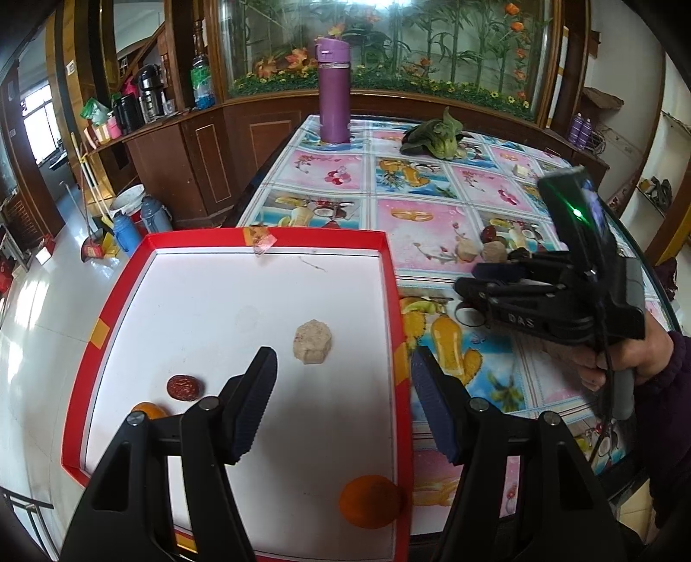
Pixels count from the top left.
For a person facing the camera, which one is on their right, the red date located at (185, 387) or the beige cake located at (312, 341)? The red date
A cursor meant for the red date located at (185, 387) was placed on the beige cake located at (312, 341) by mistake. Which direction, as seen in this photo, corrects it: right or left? Left
